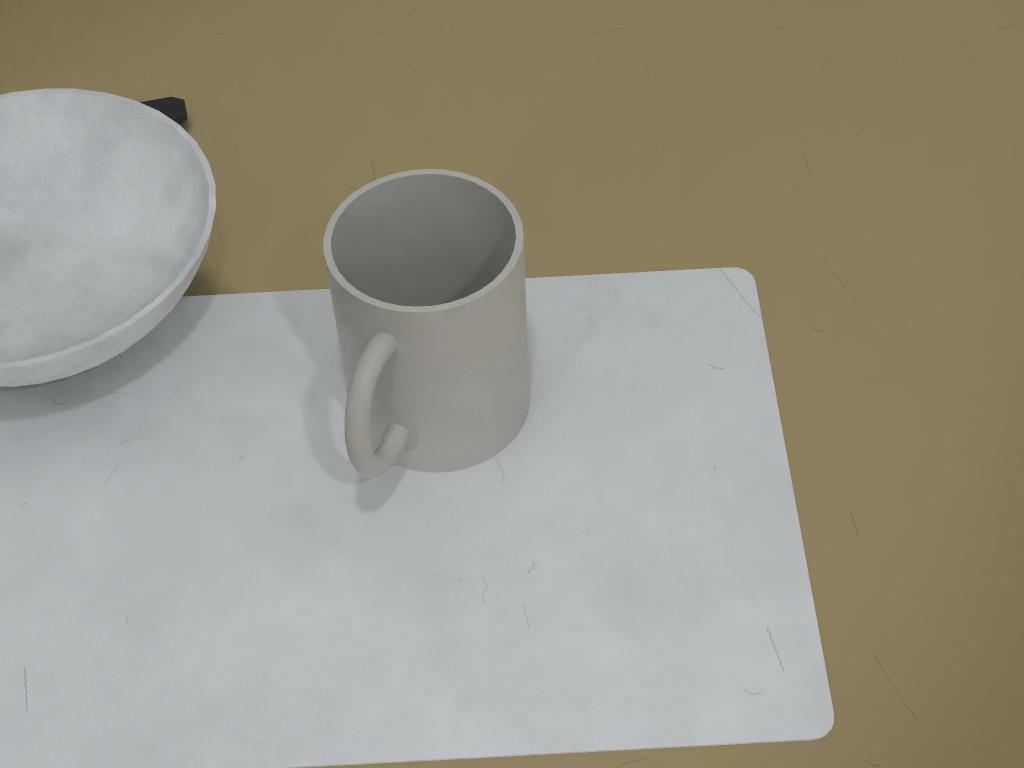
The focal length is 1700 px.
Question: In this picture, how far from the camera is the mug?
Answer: 26.3 inches

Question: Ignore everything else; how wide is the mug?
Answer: 3.0 inches

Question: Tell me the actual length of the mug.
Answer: 5.0 inches

